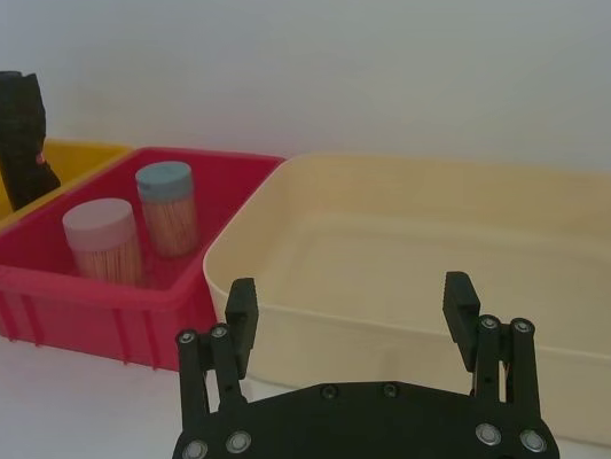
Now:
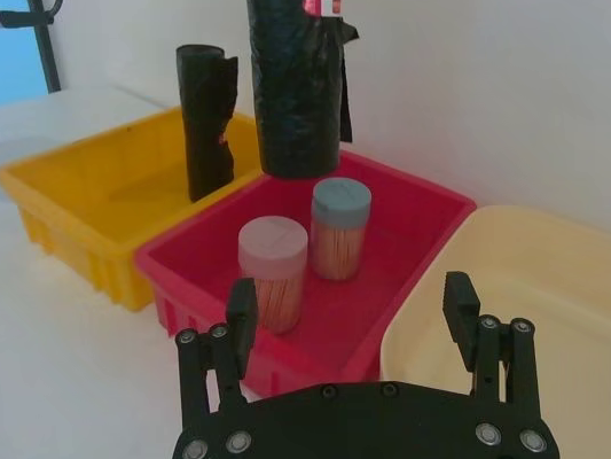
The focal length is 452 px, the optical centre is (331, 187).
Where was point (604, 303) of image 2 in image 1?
[403, 212]
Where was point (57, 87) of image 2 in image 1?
out of view
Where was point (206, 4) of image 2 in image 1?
out of view
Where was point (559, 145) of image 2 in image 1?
[340, 98]
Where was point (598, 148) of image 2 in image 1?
[367, 94]
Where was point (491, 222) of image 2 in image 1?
[302, 171]
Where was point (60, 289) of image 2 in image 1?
out of view
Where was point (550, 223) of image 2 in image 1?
[347, 159]
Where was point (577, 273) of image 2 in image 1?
[378, 195]
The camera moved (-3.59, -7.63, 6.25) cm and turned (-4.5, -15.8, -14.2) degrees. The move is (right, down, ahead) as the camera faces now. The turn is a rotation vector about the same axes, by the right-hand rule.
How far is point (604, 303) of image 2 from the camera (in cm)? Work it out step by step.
Same point in image 1: (403, 212)
Lens distortion: small
Corrected for the turn = (403, 212) rotated by (4.5, 15.8, 14.2) degrees = (534, 212)
Disparity in y = 212 - 303 = -91 px
Pixels from centre = 212 - 187 = 25 px
Depth = (focal length × move down - pixels from centre × move ahead) / disparity = (452 × (-7.63) - 25 × 6.25) / (-91) = (-3448.76 - 156.25) / (-91) = -3605.01 / (-91) = 39.6 cm
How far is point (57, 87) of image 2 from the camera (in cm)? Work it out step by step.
Same point in image 1: out of view, so can't triangulate
Depth ≈ 84.5 cm
